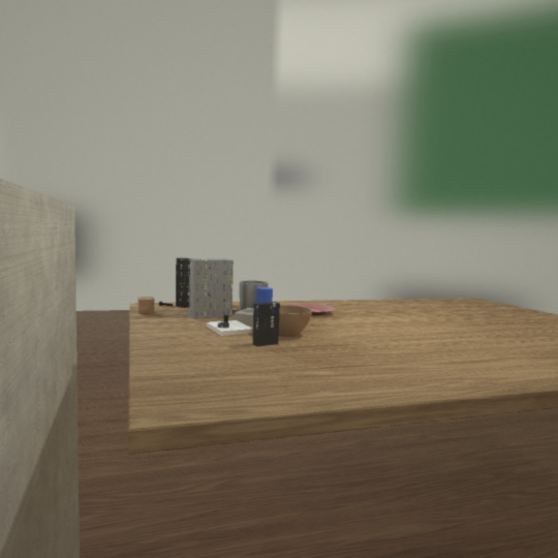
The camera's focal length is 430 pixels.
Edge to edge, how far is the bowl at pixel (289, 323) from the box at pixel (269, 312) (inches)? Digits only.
1
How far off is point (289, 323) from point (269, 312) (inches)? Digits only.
3
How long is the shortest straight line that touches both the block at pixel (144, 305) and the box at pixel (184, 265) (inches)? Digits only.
4
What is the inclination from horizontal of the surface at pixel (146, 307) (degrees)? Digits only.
90
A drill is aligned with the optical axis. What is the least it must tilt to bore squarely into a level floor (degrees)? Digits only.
84
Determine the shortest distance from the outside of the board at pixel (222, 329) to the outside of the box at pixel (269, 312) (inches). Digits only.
3
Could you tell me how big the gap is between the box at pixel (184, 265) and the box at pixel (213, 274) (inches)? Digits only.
4
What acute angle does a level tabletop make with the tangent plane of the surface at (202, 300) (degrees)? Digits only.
90
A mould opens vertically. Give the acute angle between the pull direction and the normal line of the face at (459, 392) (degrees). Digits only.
0
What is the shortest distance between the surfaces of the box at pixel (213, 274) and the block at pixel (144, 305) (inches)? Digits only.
4
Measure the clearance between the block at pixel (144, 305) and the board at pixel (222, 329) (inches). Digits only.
8
